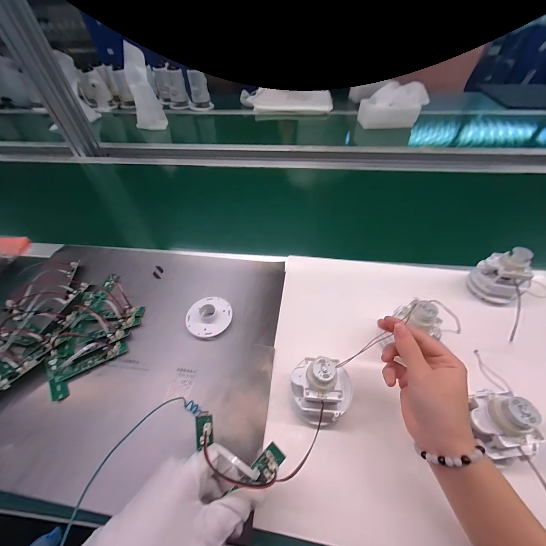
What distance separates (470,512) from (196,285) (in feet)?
1.364

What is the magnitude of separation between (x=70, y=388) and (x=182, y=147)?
118.6 centimetres

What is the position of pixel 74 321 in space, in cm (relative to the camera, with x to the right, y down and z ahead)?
(-30.6, 7.4, 36.7)

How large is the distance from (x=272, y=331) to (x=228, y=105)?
1.401 m

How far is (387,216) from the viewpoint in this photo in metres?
1.035

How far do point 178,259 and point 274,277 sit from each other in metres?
0.202

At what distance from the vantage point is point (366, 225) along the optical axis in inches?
42.64

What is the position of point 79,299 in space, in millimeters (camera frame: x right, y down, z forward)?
(-317, 44, 390)

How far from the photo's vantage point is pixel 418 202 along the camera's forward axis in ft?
3.131

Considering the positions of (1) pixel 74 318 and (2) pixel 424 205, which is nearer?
(1) pixel 74 318

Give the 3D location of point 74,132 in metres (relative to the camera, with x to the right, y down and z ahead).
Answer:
(-0.698, -0.493, 0.838)

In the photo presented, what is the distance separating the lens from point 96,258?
481mm

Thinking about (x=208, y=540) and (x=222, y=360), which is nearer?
(x=208, y=540)

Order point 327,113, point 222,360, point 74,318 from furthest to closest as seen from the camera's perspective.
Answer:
point 327,113 → point 74,318 → point 222,360

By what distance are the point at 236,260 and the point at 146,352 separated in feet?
0.717

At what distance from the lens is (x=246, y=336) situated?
357 millimetres

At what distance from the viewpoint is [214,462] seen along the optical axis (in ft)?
0.668

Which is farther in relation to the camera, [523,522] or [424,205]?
[424,205]

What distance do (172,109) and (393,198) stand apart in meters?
1.266

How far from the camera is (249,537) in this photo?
22.5 centimetres

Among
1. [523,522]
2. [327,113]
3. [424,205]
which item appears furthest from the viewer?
[327,113]

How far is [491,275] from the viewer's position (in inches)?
14.83

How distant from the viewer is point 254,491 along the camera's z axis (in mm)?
202
